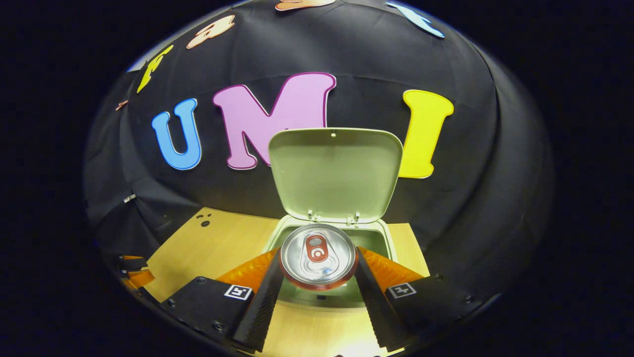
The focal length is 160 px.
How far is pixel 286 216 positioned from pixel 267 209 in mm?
363

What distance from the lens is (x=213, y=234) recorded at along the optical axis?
0.596 meters

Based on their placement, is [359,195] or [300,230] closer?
[300,230]

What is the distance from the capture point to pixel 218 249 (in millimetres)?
517

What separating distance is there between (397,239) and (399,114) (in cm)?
51.7

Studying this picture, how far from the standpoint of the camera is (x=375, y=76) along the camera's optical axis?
272mm

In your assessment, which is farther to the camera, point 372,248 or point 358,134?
point 372,248

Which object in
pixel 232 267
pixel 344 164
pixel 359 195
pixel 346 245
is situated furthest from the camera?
pixel 232 267

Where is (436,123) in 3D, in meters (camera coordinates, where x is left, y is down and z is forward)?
(-0.322, -0.183, 0.304)

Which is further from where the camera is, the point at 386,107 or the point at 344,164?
the point at 386,107

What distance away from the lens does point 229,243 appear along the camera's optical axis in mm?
559

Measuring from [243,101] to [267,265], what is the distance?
1.410 ft

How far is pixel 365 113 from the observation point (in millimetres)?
336

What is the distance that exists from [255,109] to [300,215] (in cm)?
32.2

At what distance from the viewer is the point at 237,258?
1.603 feet

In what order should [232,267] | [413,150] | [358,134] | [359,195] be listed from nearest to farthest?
[358,134] < [359,195] < [413,150] < [232,267]

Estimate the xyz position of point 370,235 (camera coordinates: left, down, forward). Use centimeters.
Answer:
(-11.2, 12.1, 30.3)

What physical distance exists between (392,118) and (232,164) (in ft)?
1.657

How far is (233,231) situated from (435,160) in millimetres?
847

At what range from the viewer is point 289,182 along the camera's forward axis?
10.23 inches

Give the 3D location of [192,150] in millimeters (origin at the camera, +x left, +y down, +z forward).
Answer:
(461, -141, 443)

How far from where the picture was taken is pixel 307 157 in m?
0.225

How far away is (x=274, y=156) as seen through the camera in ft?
0.753
